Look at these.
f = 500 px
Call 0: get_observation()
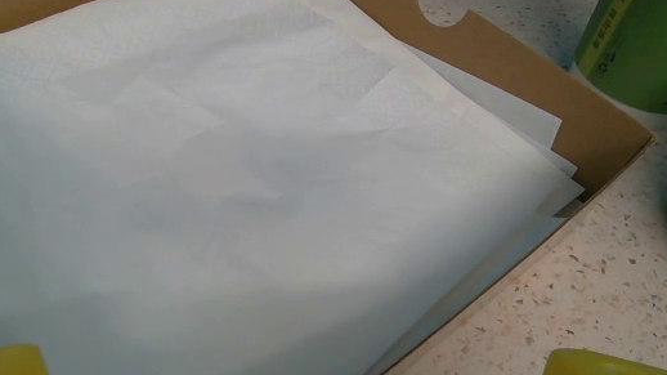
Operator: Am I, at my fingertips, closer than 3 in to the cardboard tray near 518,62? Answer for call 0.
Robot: No.
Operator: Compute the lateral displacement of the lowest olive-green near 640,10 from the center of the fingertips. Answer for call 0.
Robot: Right 6.2 in.
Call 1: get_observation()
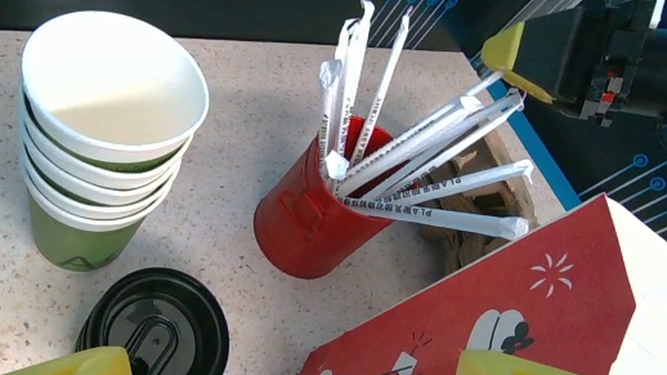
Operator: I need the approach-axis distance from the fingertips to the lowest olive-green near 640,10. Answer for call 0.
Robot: 6.8 in.
